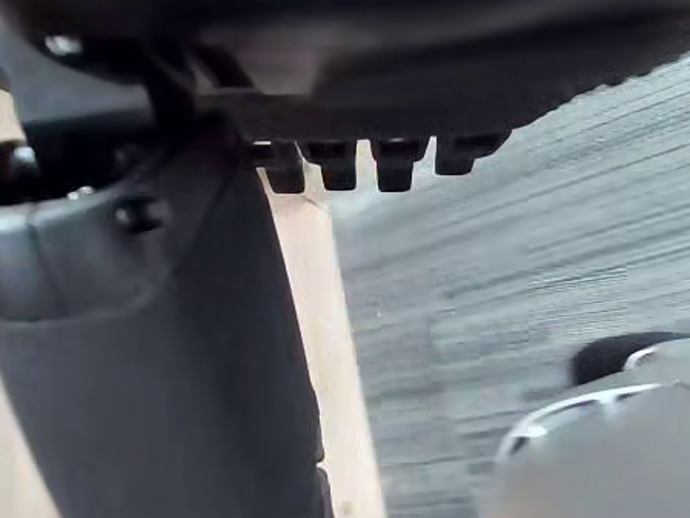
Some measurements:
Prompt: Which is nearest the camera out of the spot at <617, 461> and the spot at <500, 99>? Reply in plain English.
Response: From the camera's viewpoint, the closer of the spot at <617, 461> and the spot at <500, 99> is the spot at <500, 99>.

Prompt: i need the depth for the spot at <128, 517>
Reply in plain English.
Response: Relative to the camera, the spot at <128, 517> sits at a depth of 6.2 cm.

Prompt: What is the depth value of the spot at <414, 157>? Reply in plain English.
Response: The estimated depth of the spot at <414, 157> from the camera is 10.3 cm.

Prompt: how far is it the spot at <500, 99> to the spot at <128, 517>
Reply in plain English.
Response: Measured point to point, the spot at <500, 99> and the spot at <128, 517> are 7.5 cm apart.

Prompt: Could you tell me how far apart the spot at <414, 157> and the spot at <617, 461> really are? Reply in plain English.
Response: The spot at <414, 157> and the spot at <617, 461> sit about 13.1 cm from each other.

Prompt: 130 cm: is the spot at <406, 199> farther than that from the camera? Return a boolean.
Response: false

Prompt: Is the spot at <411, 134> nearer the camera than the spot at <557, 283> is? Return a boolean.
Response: true

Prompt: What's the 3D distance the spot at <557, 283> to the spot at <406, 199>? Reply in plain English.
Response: Going straight from the spot at <557, 283> to the spot at <406, 199> covers 23.5 cm.

